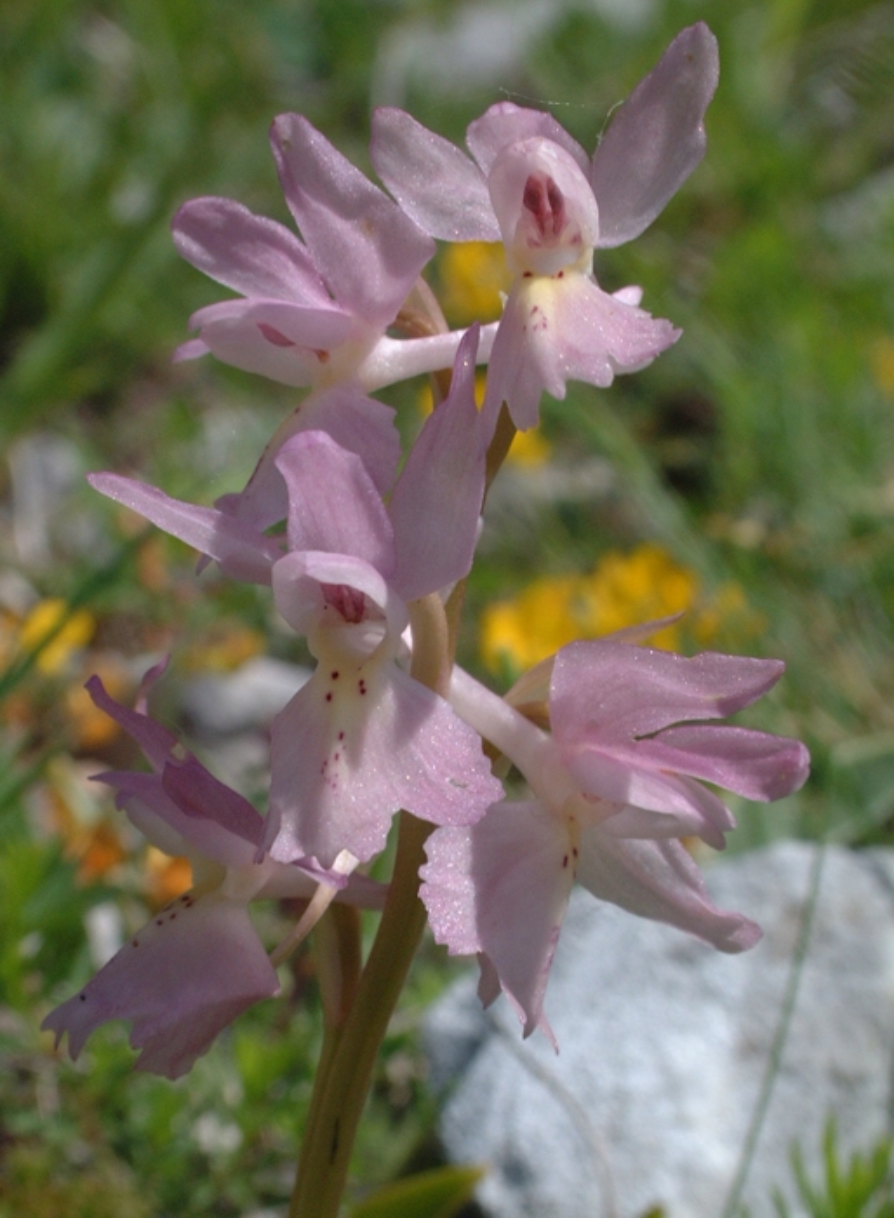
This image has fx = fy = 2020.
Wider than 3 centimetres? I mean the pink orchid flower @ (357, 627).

Nope

